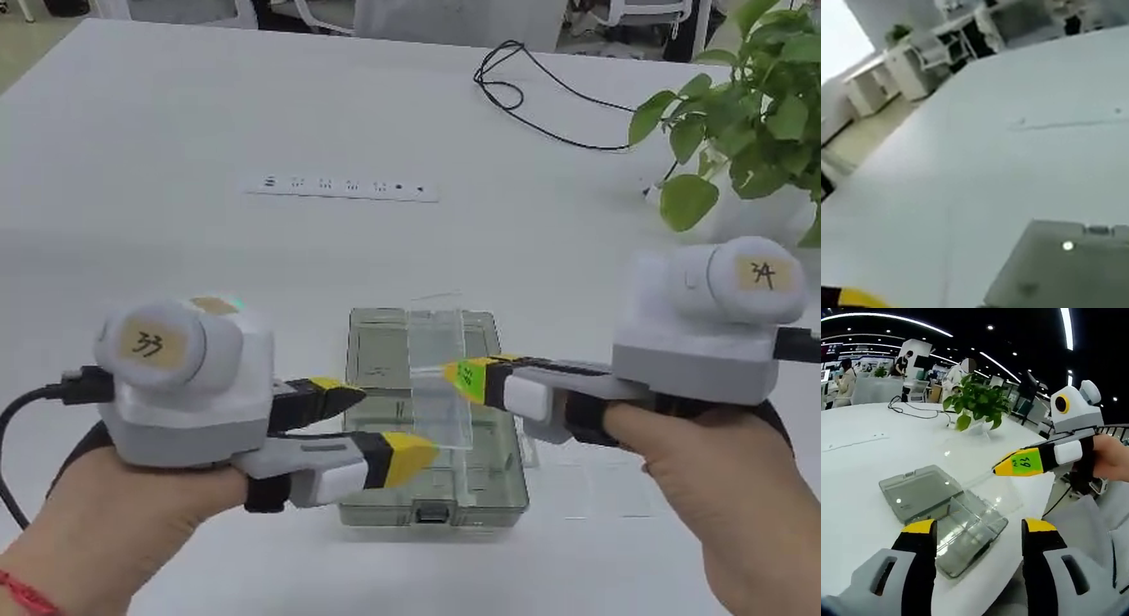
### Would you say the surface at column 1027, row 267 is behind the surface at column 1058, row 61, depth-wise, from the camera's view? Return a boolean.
False

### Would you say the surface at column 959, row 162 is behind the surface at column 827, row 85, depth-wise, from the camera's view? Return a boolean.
False

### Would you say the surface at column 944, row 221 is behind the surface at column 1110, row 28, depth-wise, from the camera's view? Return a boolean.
False

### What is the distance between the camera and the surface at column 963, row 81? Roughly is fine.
About 1087 millimeters

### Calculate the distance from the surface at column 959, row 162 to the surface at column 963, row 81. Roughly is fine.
About 563 millimeters

